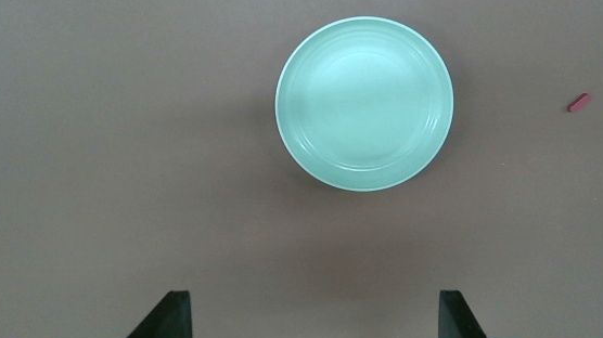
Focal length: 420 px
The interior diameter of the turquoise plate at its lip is 18.6 centimeters.
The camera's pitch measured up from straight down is 20 degrees.
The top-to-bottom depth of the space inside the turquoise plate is 2.2 centimeters.
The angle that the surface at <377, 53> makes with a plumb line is 85 degrees.
